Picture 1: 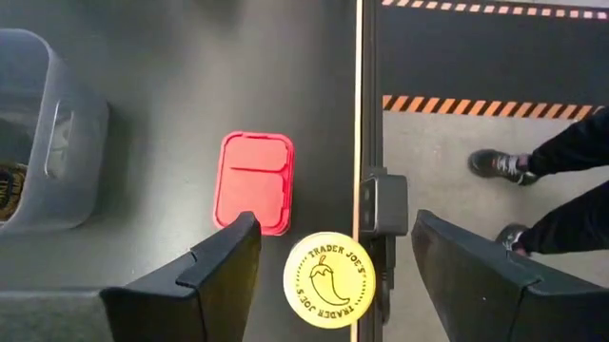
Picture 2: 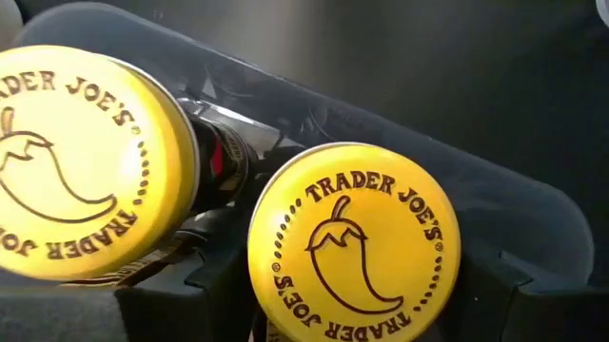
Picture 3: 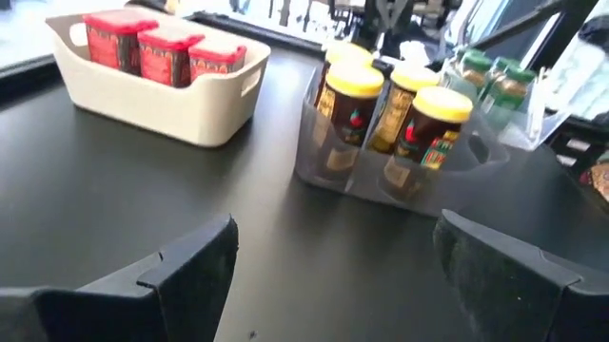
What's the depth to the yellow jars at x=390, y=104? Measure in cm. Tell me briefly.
Approximately 34.6 cm.
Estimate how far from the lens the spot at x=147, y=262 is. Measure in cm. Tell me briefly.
It's 6.8 cm away.
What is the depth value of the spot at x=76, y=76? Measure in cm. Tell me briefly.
It's about 32.5 cm away.
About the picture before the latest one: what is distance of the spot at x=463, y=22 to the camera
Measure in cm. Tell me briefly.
18.5 cm or so.
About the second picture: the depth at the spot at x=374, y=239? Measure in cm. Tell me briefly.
Approximately 6.5 cm.
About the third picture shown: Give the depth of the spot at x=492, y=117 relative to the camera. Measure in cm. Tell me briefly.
About 52.7 cm from the camera.
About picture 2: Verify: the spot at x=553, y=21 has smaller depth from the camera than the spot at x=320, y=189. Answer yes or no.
no
